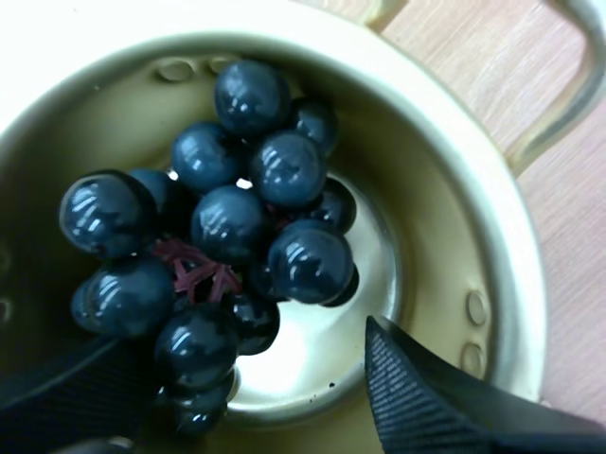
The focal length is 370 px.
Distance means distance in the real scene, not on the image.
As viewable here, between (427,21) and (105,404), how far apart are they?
0.180 meters

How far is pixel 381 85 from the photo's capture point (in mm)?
88

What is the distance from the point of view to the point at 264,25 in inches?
3.50

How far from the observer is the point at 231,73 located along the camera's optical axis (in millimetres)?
90

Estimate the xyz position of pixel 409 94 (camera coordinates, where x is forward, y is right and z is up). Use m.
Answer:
(0.086, 0.025, 0.032)

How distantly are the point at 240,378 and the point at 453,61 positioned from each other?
0.169 m

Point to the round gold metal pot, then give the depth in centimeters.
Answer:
[492,236], 8.8 centimeters

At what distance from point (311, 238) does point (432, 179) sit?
0.040 m

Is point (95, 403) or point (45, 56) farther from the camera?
point (45, 56)

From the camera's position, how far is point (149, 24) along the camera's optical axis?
3.60 inches

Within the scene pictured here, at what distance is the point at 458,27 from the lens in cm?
15.6

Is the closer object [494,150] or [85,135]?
[494,150]

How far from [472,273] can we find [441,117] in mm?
43

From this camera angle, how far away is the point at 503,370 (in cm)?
9.0

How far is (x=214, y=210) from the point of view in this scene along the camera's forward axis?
9.2cm

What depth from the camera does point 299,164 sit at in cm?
9.0

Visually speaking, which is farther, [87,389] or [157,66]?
[157,66]

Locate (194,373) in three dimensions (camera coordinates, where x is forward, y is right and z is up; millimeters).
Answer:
(91, -28, -36)
